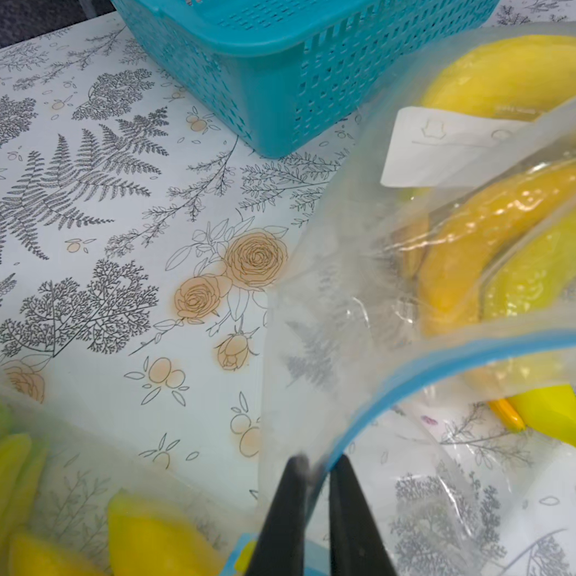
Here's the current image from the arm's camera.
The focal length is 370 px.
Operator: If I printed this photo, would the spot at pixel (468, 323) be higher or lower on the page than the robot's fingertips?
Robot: Higher
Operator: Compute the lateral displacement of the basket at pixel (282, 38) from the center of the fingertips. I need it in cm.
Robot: Left: 1.3 centimeters
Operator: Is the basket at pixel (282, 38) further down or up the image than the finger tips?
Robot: Up
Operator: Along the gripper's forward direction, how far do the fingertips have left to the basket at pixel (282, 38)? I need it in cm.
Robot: 13.0 centimeters
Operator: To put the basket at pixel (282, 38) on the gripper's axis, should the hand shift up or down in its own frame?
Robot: Up
